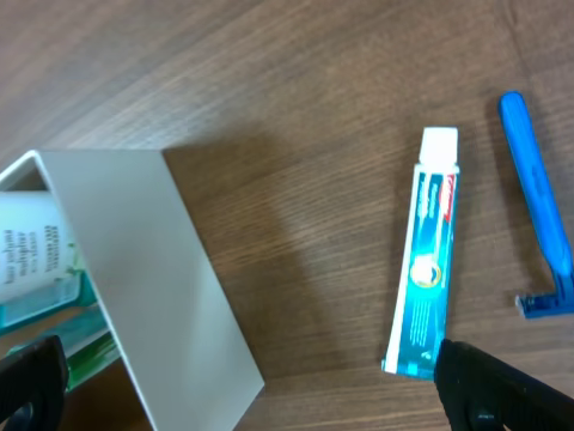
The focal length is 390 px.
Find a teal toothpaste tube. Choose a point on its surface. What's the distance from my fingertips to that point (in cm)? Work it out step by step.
Where the fingertips would meet: at (259, 357), depth ≈ 9.5 cm
Teal toothpaste tube: at (416, 337), depth ≈ 21.7 cm
Ahead = object depth - fingertip depth = 21.7 - 9.5 = 12.2 cm
Right of the fingertips ≈ 8.8 cm
Down from the fingertips ≈ 3.4 cm
Total distance = sqrt(ahead^2 + right^2 + down^2) = sqrt(12.2^2 + 8.8^2 + 3.4^2) = 15.4 cm
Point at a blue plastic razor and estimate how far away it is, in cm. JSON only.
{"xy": [573, 298], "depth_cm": 18.5}
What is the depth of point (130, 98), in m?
0.286
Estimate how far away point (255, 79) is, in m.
0.246
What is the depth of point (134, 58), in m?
0.280
